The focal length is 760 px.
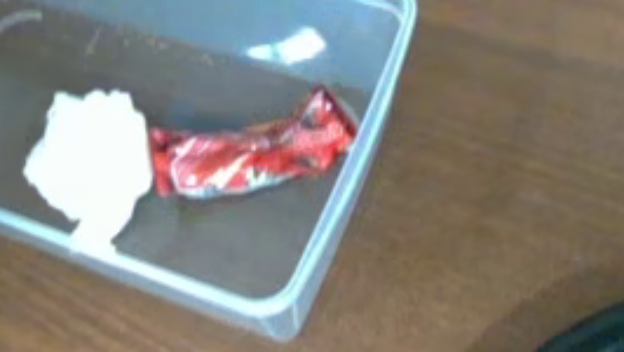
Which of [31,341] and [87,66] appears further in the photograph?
[87,66]

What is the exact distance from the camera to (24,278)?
44.1 centimetres

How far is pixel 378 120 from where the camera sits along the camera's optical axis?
0.357m

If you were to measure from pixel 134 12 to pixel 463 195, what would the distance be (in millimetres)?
239

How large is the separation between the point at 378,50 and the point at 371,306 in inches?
5.57

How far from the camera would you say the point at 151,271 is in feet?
1.177

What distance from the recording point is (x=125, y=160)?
438mm

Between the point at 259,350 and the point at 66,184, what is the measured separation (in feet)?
0.490

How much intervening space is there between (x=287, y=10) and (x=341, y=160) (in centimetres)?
9.1

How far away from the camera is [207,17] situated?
473mm

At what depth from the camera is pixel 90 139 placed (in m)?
0.442

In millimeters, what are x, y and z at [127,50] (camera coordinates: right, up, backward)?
(-122, 82, -505)

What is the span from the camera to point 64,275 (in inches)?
17.28

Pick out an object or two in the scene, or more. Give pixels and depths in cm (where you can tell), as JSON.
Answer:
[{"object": "clear tub", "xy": [346, 195]}, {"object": "crumpled white tissue", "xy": [90, 163], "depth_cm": 44.0}, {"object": "red wrapper", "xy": [249, 156], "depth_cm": 43.0}]

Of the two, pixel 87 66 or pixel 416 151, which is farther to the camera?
pixel 87 66

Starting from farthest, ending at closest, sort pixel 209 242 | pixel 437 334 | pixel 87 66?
1. pixel 87 66
2. pixel 209 242
3. pixel 437 334

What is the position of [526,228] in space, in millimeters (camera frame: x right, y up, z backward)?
(119, -30, -431)

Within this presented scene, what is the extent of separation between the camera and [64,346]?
0.419 metres
